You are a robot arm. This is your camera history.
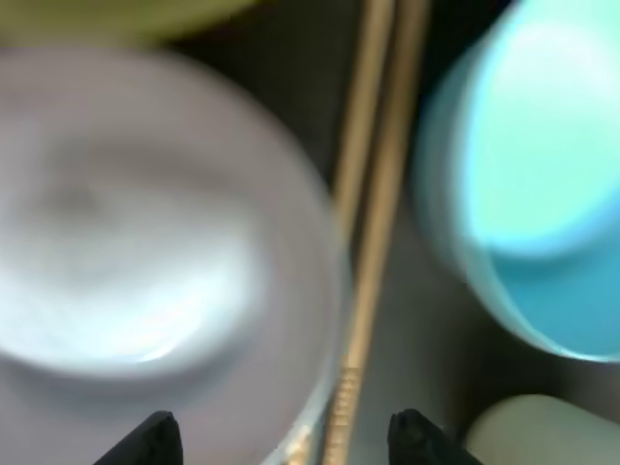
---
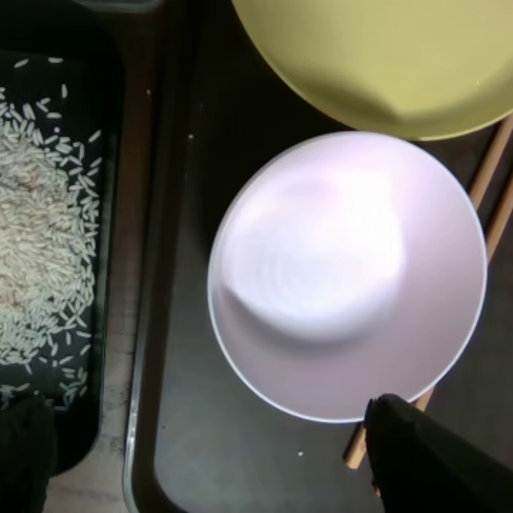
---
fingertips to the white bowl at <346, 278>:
15.8 centimetres
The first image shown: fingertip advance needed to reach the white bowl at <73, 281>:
6.0 centimetres
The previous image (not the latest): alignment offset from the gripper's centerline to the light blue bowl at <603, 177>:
12.5 centimetres right; 2.2 centimetres up
